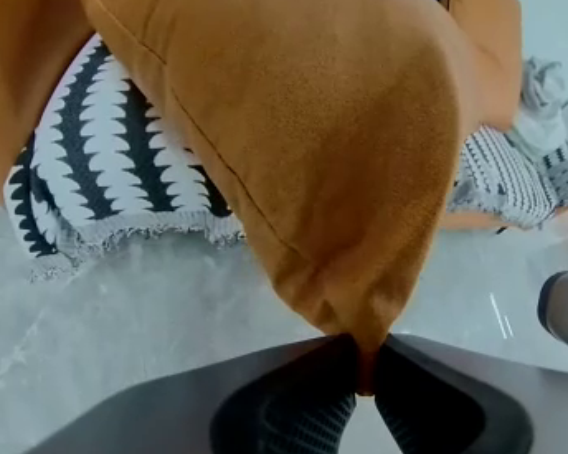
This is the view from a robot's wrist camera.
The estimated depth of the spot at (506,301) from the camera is 80.7 cm.
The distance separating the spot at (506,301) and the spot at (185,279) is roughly 123.1 cm.
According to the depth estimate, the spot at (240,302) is 54.3 cm from the camera.
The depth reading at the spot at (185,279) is 53.7 cm.
